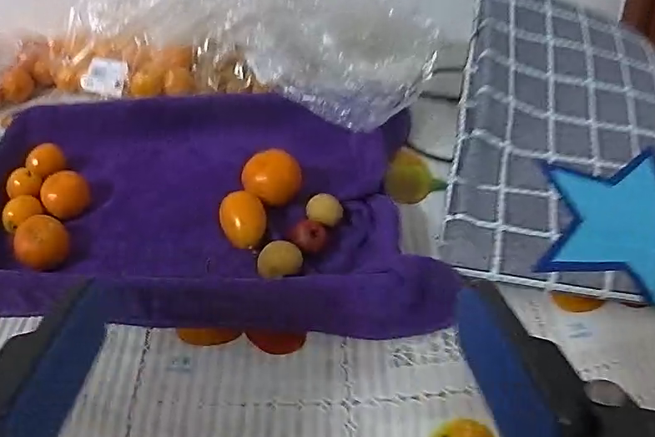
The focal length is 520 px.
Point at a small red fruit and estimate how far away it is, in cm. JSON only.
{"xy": [311, 236], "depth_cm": 33.2}
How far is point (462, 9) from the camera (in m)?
0.580
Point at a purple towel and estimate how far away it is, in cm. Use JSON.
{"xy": [158, 165], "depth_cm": 43.0}
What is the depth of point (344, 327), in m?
0.288
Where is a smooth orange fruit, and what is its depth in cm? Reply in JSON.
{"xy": [269, 172], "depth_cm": 36.3}
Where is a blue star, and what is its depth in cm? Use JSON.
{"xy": [627, 226], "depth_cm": 30.3}
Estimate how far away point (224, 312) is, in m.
0.294
